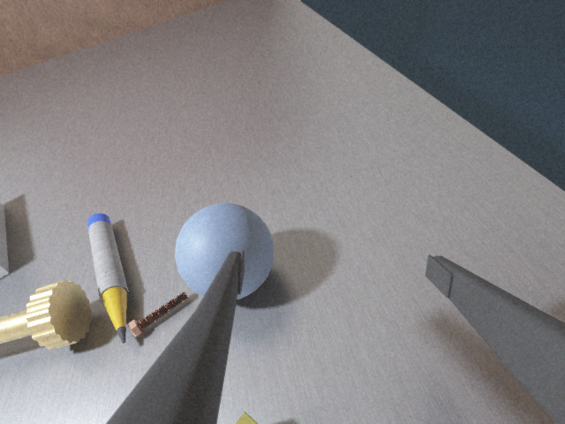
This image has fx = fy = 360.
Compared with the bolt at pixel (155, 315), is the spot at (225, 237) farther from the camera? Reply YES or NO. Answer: NO.
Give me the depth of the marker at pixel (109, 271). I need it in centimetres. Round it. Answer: 24 centimetres.
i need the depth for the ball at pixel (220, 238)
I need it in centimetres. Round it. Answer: 19 centimetres.
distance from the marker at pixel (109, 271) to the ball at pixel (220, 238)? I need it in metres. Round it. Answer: 0.10 metres.
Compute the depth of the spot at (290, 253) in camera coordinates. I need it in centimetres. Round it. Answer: 24 centimetres.
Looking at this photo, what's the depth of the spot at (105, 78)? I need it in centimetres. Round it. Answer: 65 centimetres.
